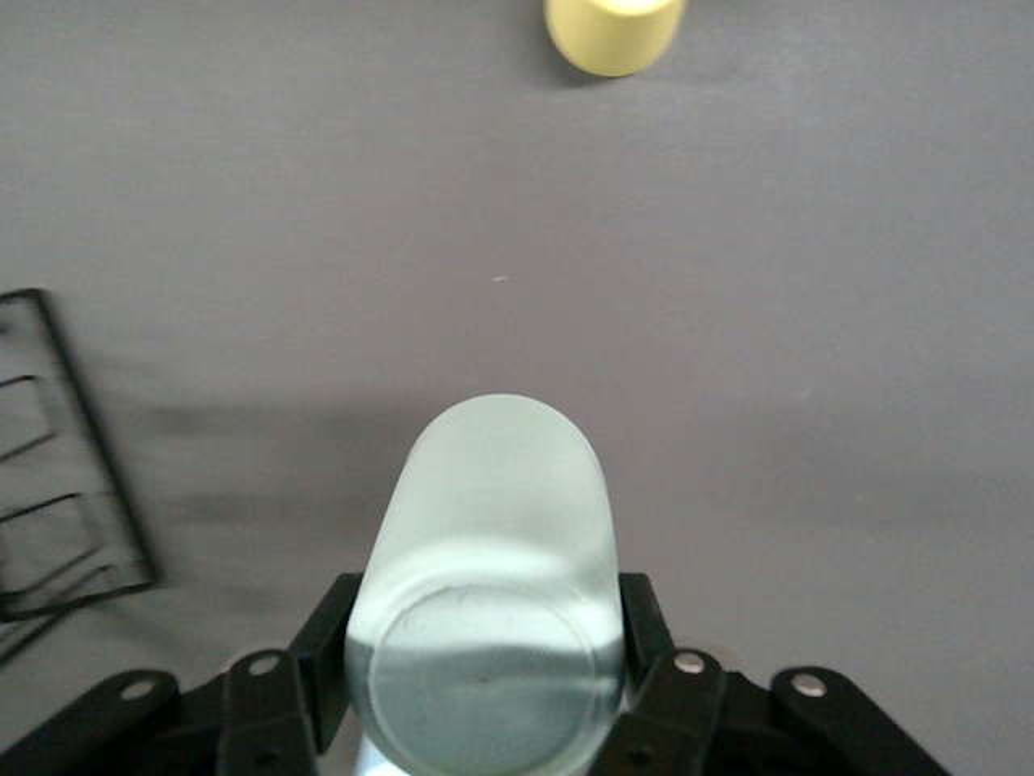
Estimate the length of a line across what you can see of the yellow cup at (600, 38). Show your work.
True span ≈ 7.0 cm
Endpoints: (550, 38), (672, 38)
Span in the image = 672 - 550 = 122 px
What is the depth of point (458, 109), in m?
0.375
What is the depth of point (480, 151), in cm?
38.1
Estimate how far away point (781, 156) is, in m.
0.377
